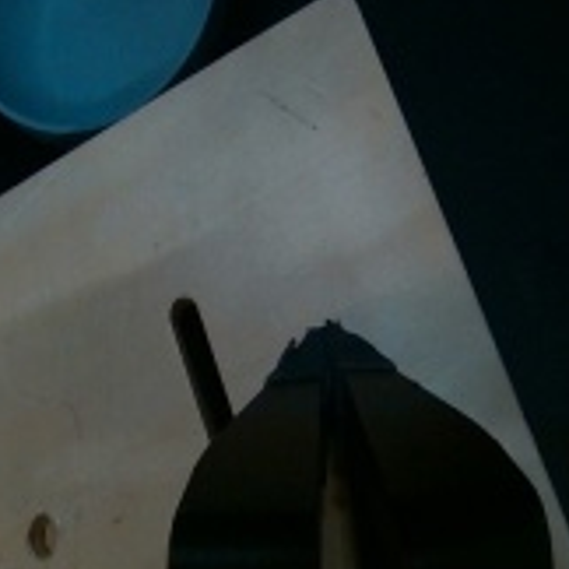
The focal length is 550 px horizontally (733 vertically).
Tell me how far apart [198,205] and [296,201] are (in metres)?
0.027

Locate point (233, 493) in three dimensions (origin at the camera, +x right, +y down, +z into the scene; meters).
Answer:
(-0.007, 0.023, 0.079)

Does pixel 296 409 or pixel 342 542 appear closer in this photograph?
pixel 296 409

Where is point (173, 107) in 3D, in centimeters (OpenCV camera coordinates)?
(-3.1, -3.7, 15.6)

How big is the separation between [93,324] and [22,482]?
0.116ft

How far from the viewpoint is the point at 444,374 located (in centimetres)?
14.1

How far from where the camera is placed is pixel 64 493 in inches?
5.64

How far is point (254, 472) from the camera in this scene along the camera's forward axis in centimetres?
8.4

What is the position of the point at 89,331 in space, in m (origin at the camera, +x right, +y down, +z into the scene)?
(-0.052, 0.010, 0.149)

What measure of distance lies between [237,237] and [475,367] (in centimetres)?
6.8

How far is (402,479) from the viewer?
0.082 meters

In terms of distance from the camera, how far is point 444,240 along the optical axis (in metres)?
0.146

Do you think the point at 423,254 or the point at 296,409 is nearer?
the point at 296,409

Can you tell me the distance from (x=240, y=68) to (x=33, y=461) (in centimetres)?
9.7

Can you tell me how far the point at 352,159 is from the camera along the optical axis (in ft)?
0.494

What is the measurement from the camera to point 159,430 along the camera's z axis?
0.144m

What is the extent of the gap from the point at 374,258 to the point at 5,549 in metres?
0.111

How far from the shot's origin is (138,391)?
0.145 metres

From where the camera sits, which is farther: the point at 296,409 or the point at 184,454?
the point at 184,454

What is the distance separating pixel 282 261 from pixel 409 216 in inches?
1.38

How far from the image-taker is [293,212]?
150 millimetres
